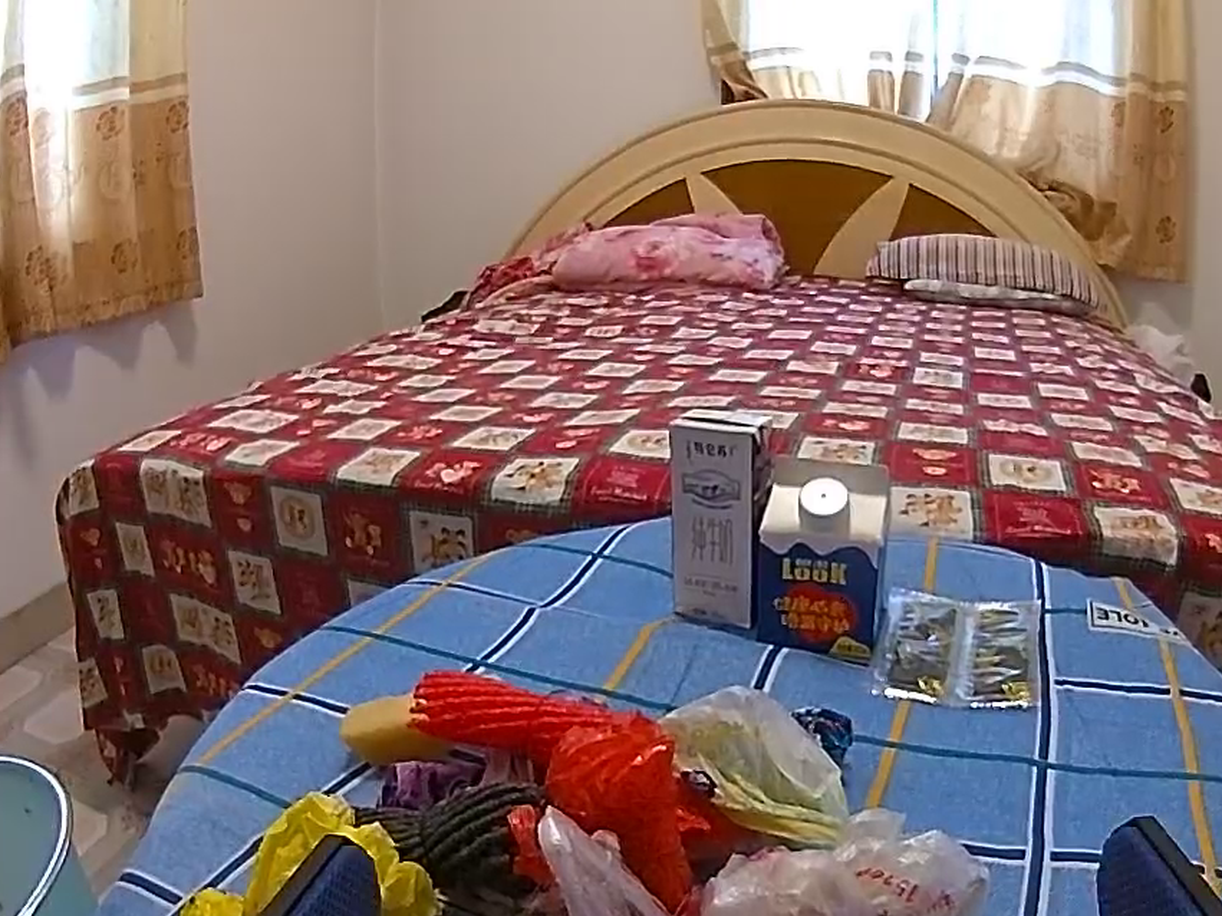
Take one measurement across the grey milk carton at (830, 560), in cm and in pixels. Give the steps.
Real size ~ 7.4 cm
Edges: (757, 553), (882, 565)
Size in the image = sqrt((882 - 757)**2 + (565 - 553)**2) = 126 px
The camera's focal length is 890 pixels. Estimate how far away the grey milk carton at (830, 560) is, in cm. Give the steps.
Depth = focal length * real size / size in the image = 890 * 7.4 / 126 = 52.3 cm
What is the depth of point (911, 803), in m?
0.405
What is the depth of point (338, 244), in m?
2.650
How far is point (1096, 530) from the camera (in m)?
0.737
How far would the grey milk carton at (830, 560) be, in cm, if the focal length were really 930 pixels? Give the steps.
Depth = focal length * real size / size in the image = 930 * 7.4 / 126 = 54.6 cm
